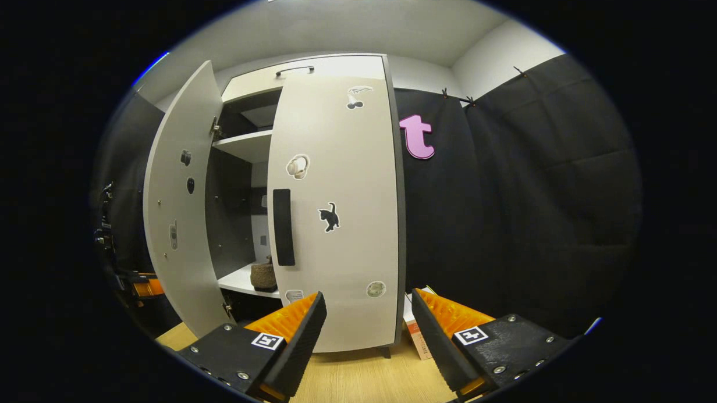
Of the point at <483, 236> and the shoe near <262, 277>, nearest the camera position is the shoe near <262, 277>.
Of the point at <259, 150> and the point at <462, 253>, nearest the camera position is the point at <259, 150>.
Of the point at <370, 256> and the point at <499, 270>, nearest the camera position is the point at <370, 256>.
